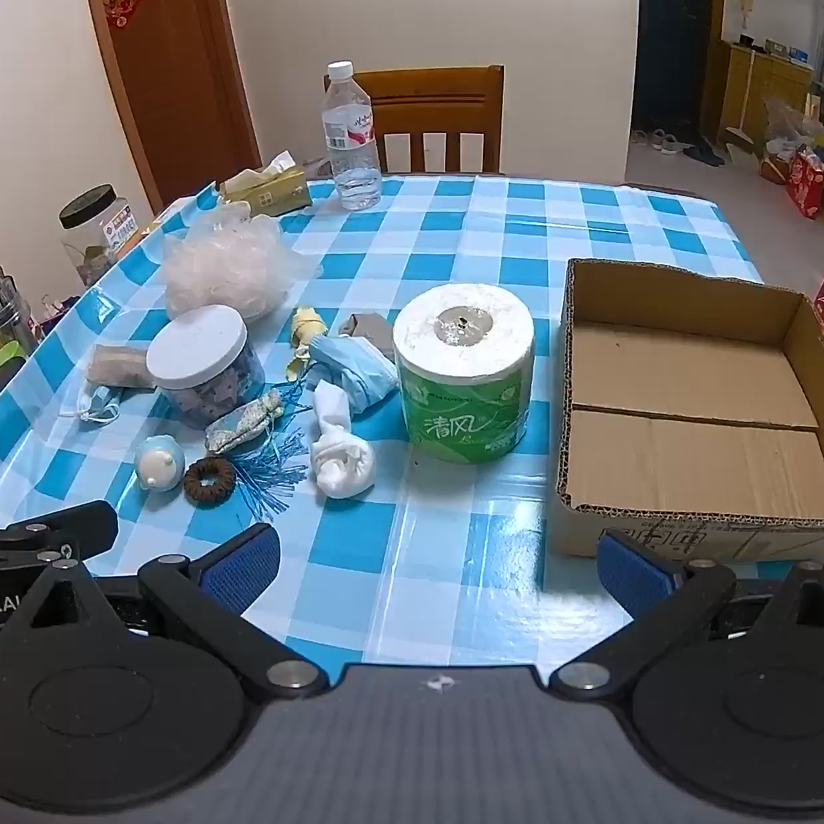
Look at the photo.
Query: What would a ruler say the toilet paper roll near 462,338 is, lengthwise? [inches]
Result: 5.2
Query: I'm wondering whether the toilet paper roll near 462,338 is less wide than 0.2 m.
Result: yep
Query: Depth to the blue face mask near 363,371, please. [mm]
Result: 402
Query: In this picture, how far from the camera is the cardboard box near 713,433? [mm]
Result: 359
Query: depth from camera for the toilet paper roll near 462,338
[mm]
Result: 321
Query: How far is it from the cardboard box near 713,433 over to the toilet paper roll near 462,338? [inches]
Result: 8.7
